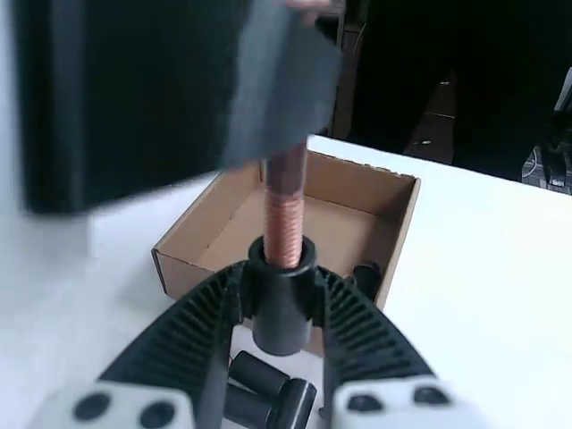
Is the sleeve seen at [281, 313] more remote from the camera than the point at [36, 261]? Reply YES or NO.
NO.
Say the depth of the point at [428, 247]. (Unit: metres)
About 0.343 metres.
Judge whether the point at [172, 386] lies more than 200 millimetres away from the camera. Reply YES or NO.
NO.
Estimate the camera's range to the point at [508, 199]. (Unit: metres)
Maybe 0.395 metres.
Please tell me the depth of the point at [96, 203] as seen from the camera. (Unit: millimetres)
Approximately 50 millimetres.
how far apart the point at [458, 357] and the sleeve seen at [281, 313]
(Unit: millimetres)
Estimated: 192 millimetres.
